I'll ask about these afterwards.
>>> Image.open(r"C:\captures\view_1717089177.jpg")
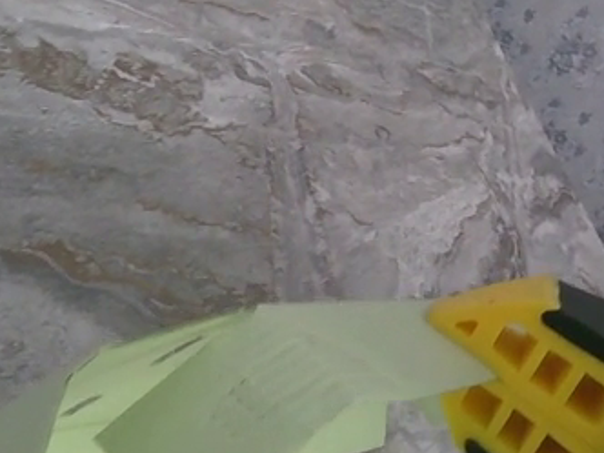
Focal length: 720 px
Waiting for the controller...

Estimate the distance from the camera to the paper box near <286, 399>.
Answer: 14 cm
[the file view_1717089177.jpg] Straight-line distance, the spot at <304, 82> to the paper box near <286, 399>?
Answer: 33 cm
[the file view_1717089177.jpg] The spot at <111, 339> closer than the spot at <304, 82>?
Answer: yep
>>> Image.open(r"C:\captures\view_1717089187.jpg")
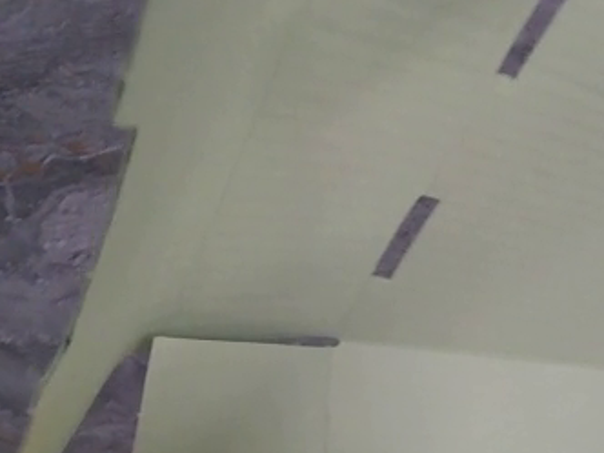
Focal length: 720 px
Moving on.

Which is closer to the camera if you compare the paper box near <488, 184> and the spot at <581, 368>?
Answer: the paper box near <488, 184>
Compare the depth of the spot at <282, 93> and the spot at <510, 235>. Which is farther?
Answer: the spot at <510, 235>
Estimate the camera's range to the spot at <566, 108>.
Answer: 12 cm
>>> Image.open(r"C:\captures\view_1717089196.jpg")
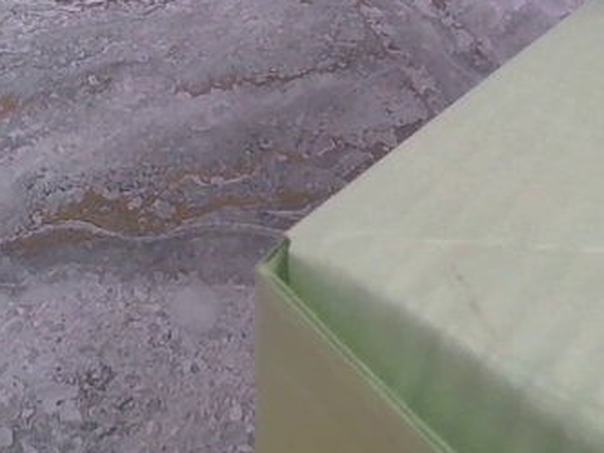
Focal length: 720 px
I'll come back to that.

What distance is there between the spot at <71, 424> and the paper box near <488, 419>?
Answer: 11 cm
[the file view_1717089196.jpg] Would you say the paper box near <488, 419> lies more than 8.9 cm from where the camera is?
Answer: nope
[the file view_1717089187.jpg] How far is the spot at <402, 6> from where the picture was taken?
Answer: 10 cm
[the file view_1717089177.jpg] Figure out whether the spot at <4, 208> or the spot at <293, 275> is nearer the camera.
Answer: the spot at <4, 208>
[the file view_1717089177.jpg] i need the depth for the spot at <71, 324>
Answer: 29 cm
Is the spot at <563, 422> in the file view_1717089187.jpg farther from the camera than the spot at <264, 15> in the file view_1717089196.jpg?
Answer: nope
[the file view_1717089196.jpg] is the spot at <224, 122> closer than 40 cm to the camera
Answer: yep
